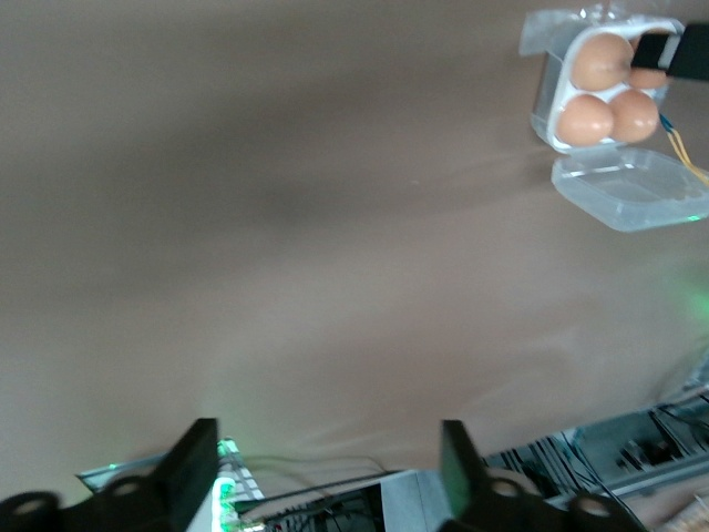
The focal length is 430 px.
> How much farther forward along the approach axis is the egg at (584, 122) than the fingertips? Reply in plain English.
The forward distance from the fingertips along the tool axis to the egg at (584, 122) is 203 mm.
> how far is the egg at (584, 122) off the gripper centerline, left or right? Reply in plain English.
The sideways correction needed to align the end effector with the egg at (584, 122) is 197 mm right.
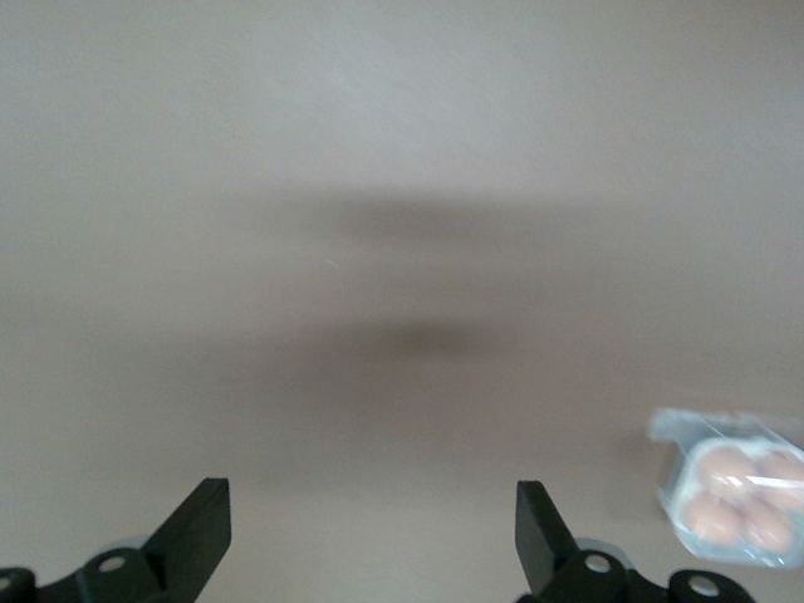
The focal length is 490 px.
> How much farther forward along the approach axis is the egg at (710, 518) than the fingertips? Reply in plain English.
The forward distance from the fingertips along the tool axis to the egg at (710, 518) is 235 mm.
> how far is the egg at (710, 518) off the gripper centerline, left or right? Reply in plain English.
The sideways correction needed to align the end effector with the egg at (710, 518) is 269 mm right.
